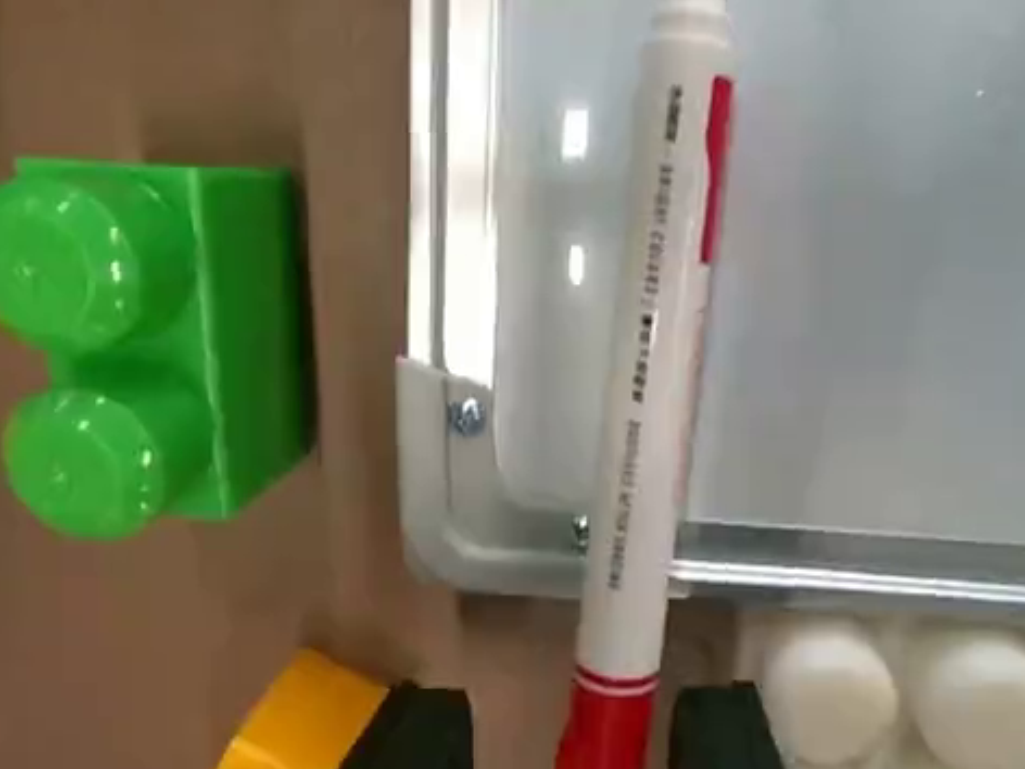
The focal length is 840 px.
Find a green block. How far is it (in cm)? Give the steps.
Position in the image: (150, 276)
Edge pixels: (126, 165), (150, 521)
Size in the image = sqrt((150 - 126)^2 + (521 - 165)^2) = 357 px
Physical size ≈ 5.7 cm
Distance from the camera = focal length * physical size / size in the image = 840 * 5.7 / 357 = 13.4 cm
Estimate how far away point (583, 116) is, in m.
0.141
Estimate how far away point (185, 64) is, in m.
0.164
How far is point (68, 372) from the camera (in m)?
0.139
